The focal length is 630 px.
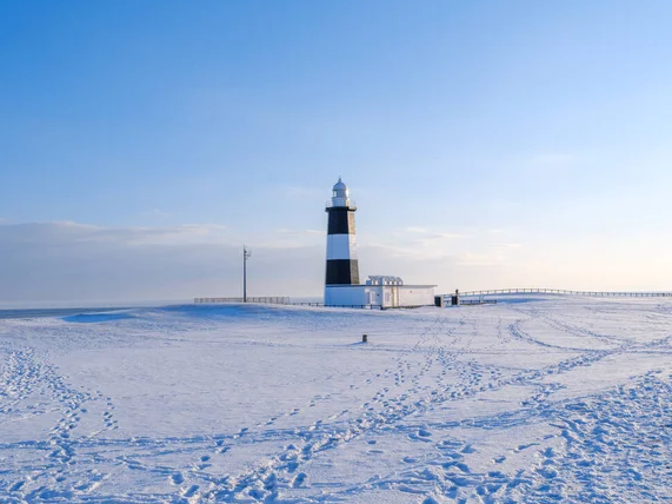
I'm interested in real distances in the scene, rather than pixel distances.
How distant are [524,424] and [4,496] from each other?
8.42 metres

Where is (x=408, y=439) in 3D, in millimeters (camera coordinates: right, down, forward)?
(1229, 3161, 10568)

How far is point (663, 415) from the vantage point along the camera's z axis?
1175cm

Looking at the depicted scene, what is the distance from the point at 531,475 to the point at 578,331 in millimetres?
28122

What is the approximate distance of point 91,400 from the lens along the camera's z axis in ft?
49.6

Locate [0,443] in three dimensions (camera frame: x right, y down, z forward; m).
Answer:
(-5.85, 3.34, 10.98)

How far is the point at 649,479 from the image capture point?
316 inches

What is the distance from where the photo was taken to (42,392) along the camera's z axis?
16605 mm

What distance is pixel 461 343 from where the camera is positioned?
2829cm

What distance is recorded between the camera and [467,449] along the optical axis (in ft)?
32.4

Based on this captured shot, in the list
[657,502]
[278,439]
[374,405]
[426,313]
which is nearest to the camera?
[657,502]

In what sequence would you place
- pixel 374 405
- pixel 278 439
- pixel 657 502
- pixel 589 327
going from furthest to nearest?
1. pixel 589 327
2. pixel 374 405
3. pixel 278 439
4. pixel 657 502

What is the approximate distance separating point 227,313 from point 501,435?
38268 mm

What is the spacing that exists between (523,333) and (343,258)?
23.3 meters

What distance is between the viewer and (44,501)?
7.97m

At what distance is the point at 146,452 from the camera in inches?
401

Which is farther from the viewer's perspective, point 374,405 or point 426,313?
point 426,313

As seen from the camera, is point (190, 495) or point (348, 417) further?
point (348, 417)

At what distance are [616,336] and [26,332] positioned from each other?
112ft

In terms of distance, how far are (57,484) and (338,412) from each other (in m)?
5.85

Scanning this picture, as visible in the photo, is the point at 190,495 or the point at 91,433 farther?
the point at 91,433

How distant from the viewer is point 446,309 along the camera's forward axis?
185 feet

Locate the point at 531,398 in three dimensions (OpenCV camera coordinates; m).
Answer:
(4.35, 3.27, 13.98)
